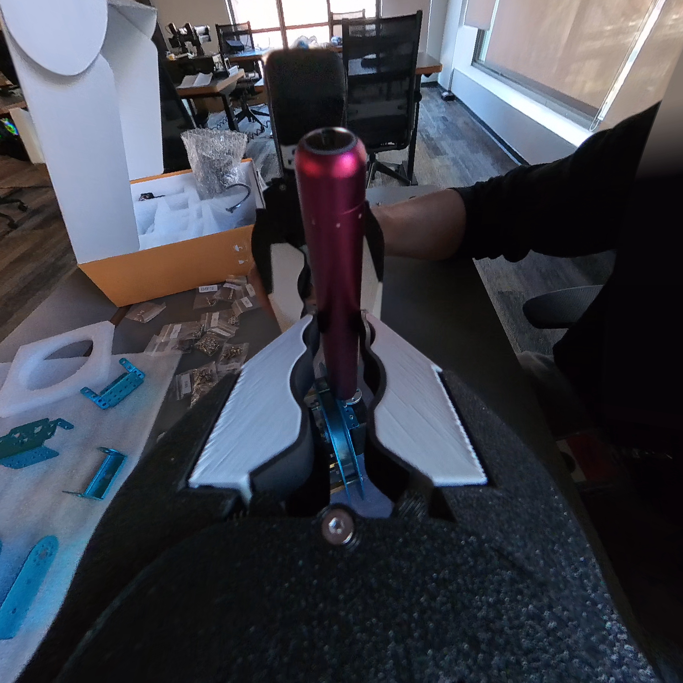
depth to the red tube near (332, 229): 8.6 centimeters.
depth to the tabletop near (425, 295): 44.6 centimeters.
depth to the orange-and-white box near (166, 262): 45.1 centimeters.
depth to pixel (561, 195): 34.8 centimeters.
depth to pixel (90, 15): 26.5 centimeters.
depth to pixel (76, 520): 27.3 centimeters.
